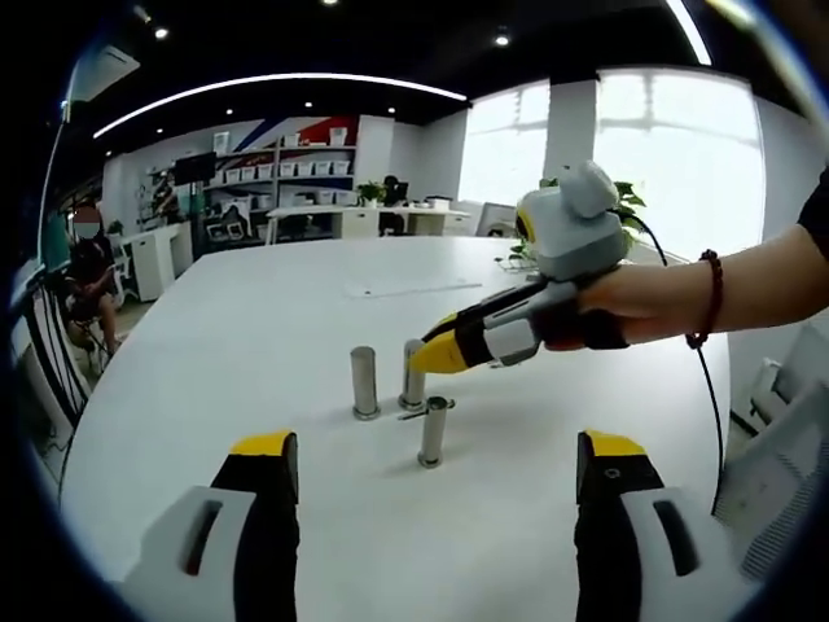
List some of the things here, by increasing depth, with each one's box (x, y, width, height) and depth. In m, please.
silver metal cylinder: [417, 397, 34, 72]; 0.188 m
silver metal cylinder: [351, 346, 29, 74]; 0.225 m
silver metal cylinder: [398, 340, 28, 72]; 0.243 m
white desk: [266, 205, 203, 40]; 2.753 m
green potted plant: [358, 181, 28, 26]; 3.156 m
white storage bin: [297, 162, 16, 14]; 4.172 m
white storage bin: [329, 127, 18, 19]; 4.263 m
white storage bin: [313, 161, 19, 15]; 4.343 m
white storage bin: [332, 161, 18, 15]; 4.508 m
white storage bin: [316, 190, 18, 16]; 4.537 m
white storage bin: [334, 190, 22, 16]; 4.608 m

